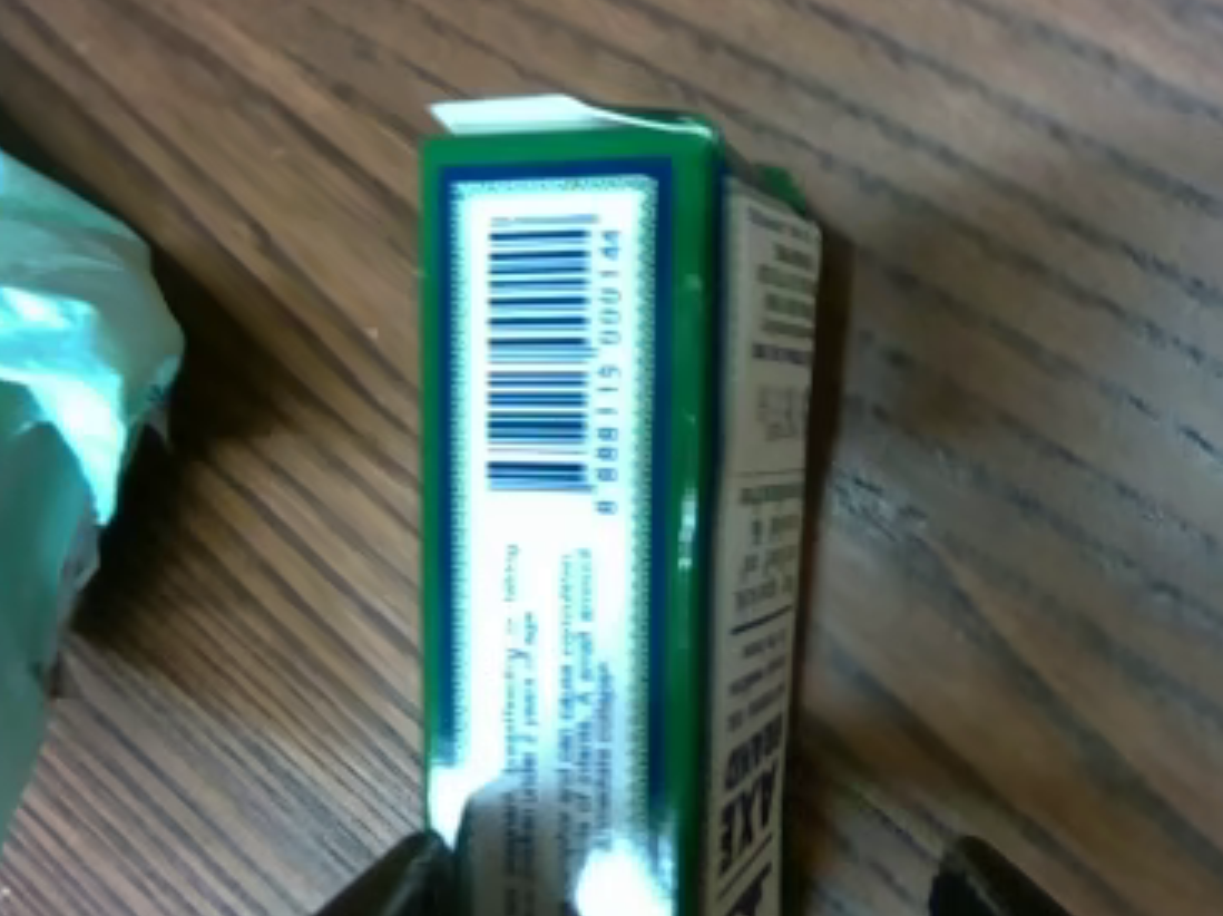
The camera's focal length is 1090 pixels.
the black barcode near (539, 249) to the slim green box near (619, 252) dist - 0.7 cm
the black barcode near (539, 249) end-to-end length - 2.3 cm
